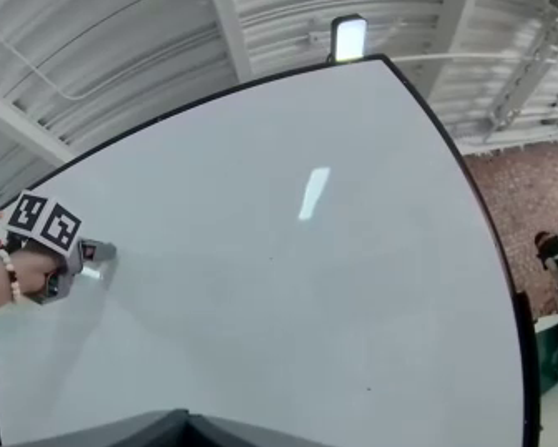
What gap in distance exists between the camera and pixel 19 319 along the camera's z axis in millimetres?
352

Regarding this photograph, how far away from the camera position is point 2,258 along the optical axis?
182 mm

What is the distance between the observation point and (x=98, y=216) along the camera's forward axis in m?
0.454

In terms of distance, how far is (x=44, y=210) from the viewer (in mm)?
230

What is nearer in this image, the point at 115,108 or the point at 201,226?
the point at 201,226

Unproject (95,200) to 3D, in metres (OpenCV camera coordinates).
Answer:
(-0.402, -0.072, 0.471)

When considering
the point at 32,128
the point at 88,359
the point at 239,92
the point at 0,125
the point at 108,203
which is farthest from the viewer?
the point at 32,128

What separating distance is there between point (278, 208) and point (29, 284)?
410 millimetres

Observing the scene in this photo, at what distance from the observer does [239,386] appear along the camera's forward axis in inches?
13.11

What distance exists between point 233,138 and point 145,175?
20.0 centimetres

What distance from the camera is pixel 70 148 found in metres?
1.652

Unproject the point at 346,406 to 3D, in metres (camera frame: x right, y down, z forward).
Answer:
(0.119, 0.261, 0.328)

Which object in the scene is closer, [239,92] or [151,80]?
[239,92]

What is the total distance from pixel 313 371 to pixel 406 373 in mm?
147

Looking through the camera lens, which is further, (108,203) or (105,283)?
(108,203)

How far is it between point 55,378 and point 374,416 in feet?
2.001

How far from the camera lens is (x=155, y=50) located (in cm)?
145.0

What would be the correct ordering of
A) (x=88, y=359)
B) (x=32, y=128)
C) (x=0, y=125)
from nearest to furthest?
1. (x=88, y=359)
2. (x=0, y=125)
3. (x=32, y=128)

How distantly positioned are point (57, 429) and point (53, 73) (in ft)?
6.505

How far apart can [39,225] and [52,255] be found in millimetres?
57

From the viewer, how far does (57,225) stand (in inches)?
9.73

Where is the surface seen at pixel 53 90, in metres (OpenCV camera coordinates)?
(-1.418, -1.041, 1.239)

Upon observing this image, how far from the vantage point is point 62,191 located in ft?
1.605
